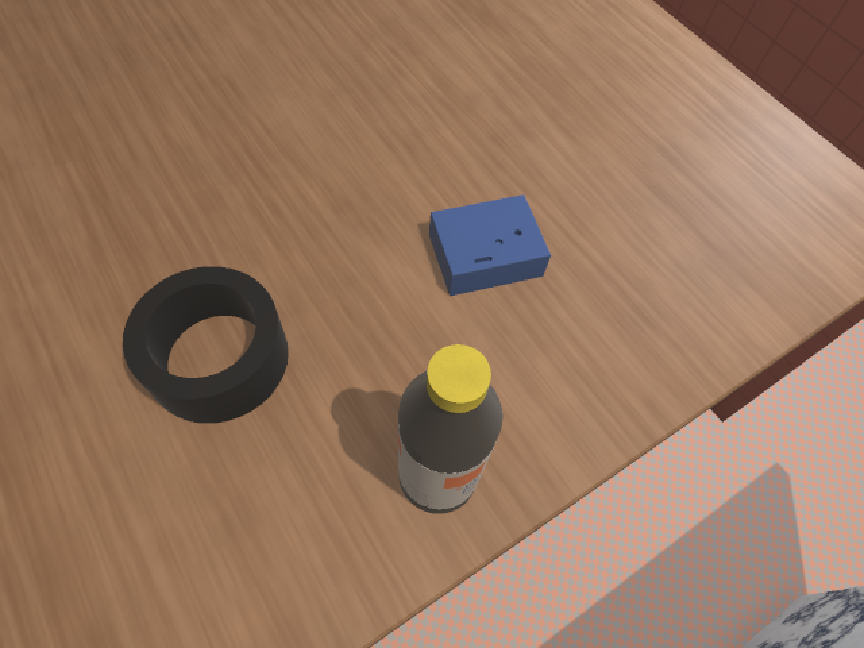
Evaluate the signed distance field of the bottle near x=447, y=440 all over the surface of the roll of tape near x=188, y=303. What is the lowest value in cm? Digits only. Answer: 11
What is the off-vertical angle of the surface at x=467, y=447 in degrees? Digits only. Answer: 24
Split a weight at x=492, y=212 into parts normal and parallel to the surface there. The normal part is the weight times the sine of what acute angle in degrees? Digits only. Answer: 90
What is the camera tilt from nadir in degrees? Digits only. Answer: 29
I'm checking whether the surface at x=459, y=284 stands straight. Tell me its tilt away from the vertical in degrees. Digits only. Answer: 0
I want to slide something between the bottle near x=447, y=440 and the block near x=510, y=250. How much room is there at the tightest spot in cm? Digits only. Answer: 12
